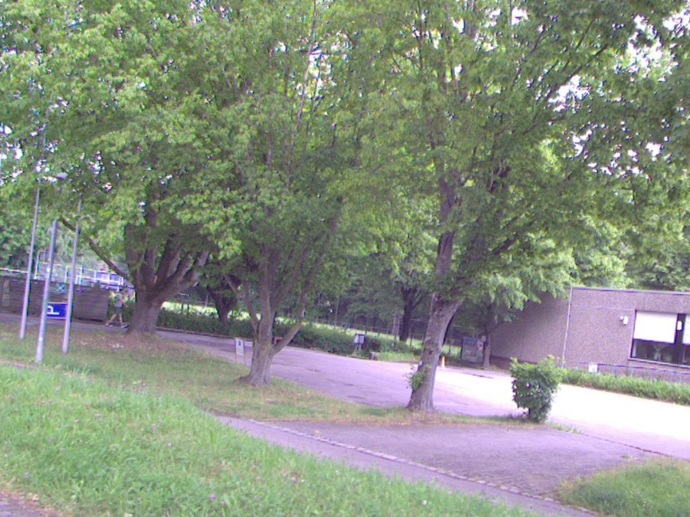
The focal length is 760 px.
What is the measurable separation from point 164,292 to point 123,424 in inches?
799

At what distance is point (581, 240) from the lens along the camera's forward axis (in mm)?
10731

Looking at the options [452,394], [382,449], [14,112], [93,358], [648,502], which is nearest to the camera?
[648,502]

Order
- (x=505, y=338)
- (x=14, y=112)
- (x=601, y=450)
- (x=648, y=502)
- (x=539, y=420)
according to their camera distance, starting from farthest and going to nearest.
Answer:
(x=505, y=338) > (x=14, y=112) > (x=539, y=420) > (x=601, y=450) > (x=648, y=502)

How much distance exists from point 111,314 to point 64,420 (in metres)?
33.6

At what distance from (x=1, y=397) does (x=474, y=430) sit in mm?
9687

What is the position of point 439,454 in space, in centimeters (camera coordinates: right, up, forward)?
(152, -303, 1189)

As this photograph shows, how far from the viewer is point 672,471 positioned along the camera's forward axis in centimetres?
1180

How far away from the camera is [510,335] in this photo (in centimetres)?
3962

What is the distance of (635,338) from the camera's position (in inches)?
1287

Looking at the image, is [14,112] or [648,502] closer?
[648,502]

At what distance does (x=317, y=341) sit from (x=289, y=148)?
26.6 meters

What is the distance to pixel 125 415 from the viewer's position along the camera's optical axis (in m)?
6.59

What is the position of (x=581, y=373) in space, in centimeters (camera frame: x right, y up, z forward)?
(1052, -487, 3246)

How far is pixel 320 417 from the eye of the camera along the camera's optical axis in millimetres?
13963

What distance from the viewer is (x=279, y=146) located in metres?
18.6

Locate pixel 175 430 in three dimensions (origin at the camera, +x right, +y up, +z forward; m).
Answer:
(-1.45, -1.43, 6.67)

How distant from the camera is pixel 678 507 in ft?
30.3

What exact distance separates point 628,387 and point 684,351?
3.02 meters

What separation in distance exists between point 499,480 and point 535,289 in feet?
95.6

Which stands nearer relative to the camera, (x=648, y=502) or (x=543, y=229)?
(x=648, y=502)

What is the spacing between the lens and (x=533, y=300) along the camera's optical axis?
35.7 m

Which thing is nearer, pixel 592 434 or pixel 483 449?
pixel 483 449
